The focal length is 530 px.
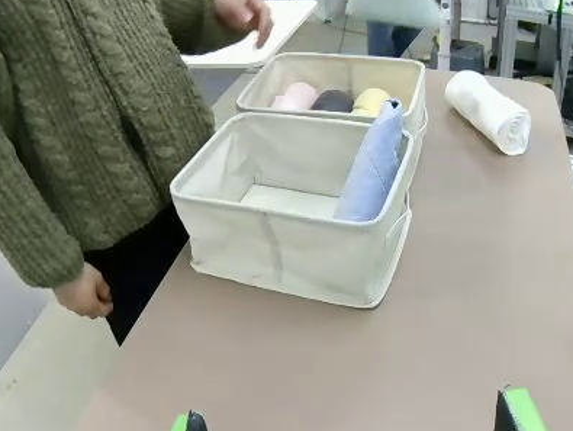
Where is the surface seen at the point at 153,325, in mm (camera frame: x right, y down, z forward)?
(-176, 143, 668)

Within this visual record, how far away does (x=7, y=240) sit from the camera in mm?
585

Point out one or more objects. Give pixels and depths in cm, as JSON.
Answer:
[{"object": "table", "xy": [388, 346], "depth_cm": 61.0}]

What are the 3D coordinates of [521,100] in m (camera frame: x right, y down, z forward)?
(0.506, -0.257, 1.051)

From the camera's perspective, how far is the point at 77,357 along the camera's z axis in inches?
66.81

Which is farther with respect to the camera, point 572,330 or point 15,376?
point 15,376

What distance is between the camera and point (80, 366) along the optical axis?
1.667 m

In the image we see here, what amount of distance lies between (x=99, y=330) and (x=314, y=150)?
1324 millimetres

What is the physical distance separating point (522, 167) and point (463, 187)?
0.137 meters

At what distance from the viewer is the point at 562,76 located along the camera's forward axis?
2286mm

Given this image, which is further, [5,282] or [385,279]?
[5,282]

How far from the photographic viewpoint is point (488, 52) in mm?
3206

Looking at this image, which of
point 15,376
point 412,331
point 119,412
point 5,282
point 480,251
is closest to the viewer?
point 119,412

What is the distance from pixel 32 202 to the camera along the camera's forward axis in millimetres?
596

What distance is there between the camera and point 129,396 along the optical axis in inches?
22.93

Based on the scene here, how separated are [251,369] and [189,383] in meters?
0.077

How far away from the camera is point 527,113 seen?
2.815 feet

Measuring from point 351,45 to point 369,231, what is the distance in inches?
134.57
